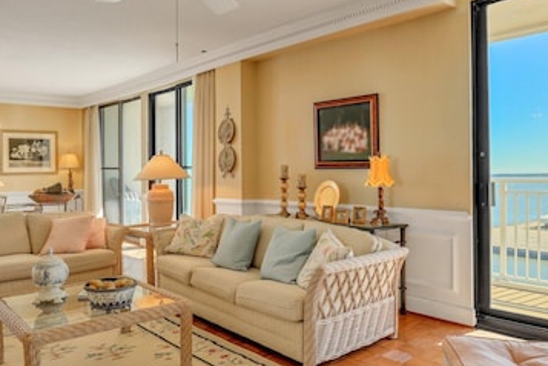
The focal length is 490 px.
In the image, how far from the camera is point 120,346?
134 inches

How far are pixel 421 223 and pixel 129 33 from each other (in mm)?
3535

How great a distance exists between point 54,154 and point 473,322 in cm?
820

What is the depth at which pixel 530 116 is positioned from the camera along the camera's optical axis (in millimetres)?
4113

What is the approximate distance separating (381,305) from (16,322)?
7.51 feet

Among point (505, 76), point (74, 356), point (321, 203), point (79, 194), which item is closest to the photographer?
point (74, 356)

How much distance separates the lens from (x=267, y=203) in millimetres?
5654

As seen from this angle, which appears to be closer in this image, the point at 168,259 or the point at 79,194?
the point at 168,259

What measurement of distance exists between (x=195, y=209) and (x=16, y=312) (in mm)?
3666

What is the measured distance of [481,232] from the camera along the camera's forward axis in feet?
12.8

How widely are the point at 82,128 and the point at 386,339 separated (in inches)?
311

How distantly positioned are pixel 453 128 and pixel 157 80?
4.72 metres

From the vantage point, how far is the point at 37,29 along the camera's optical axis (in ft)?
16.3

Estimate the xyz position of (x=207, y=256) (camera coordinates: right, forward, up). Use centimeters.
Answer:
(-58, 425, -63)

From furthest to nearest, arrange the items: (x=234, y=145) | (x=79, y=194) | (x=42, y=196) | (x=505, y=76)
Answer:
(x=79, y=194) > (x=42, y=196) > (x=234, y=145) > (x=505, y=76)

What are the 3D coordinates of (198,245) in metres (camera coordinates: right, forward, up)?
(-0.66, 4.30, -0.54)

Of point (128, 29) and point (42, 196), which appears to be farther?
point (42, 196)

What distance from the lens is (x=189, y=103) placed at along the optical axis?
6960mm

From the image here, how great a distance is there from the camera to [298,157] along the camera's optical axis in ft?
17.5

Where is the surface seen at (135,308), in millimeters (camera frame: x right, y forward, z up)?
(-814, 2883, -734)

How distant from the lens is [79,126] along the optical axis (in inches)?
379

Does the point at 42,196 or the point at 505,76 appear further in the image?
the point at 42,196

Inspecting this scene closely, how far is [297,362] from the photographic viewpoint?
10.2ft
